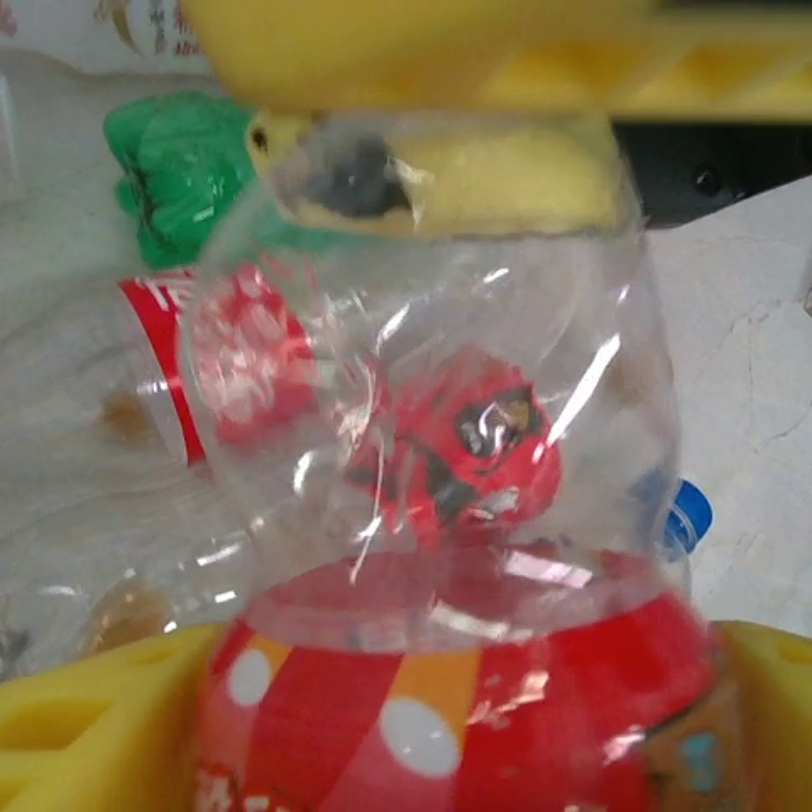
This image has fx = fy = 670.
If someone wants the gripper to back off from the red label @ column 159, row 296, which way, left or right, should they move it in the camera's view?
right
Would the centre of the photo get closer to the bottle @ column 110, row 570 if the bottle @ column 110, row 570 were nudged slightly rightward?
yes
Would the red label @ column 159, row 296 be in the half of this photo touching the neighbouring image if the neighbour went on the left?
yes
